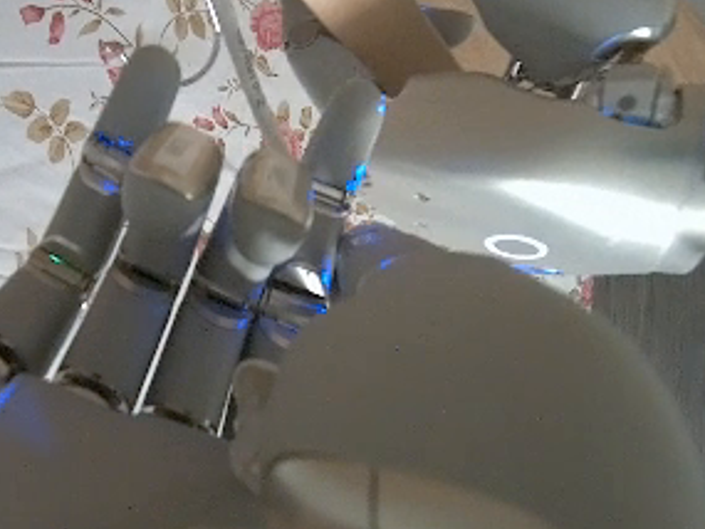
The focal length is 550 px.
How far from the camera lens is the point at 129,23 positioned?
475mm

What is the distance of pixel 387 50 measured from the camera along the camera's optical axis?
0.23 meters

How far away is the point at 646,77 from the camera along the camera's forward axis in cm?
19.9

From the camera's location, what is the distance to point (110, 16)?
460mm

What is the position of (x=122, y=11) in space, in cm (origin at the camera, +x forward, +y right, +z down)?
(46.9, -20.6, -21.2)

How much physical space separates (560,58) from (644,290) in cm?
197.9

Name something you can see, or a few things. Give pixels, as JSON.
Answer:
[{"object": "white Ethernet cable", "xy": [221, 1]}]

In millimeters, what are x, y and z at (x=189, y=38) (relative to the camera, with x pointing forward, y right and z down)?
(520, -159, -203)

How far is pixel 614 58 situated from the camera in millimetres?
204

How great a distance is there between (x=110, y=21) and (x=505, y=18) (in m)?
0.38

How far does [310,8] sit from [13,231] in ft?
1.05

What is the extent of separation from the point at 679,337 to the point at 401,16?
1.95 metres

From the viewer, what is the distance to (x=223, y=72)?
54.8 centimetres

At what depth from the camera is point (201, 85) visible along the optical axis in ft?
1.74

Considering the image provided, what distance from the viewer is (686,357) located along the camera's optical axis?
191.3 cm
